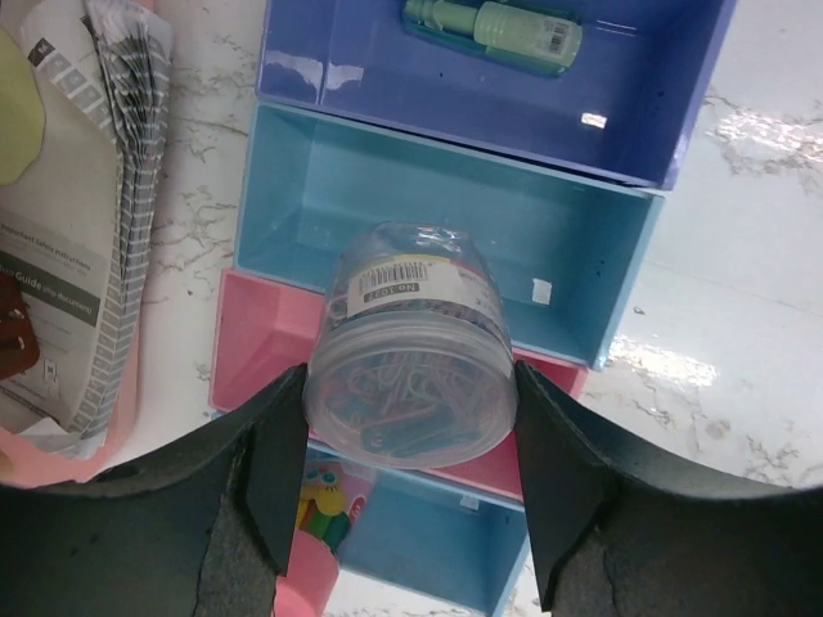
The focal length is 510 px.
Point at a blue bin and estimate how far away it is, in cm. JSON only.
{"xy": [615, 118], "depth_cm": 24.9}
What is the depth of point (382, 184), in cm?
27.4
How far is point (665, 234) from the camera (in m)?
0.263
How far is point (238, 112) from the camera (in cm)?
27.9
